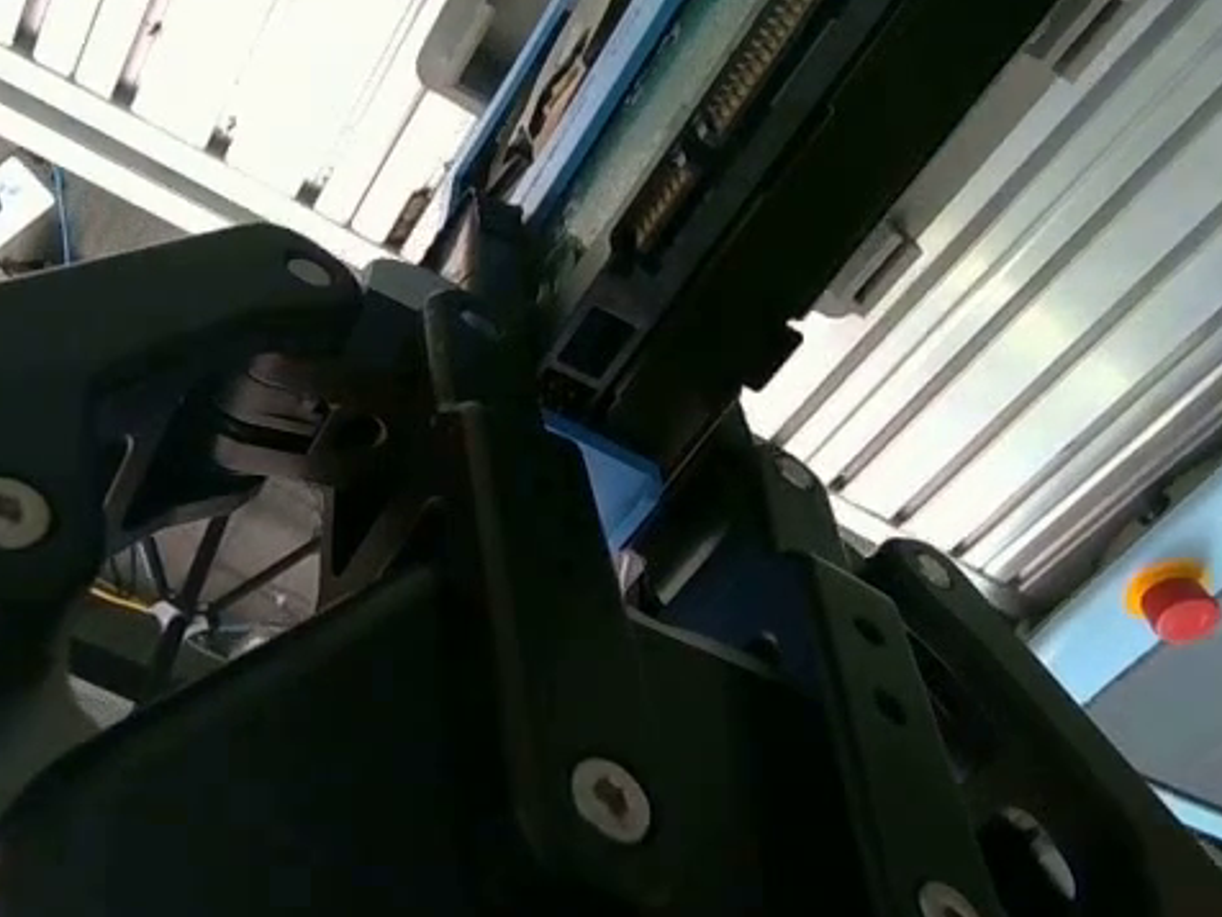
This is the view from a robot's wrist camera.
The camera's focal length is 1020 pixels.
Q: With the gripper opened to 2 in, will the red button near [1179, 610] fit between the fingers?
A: Yep.
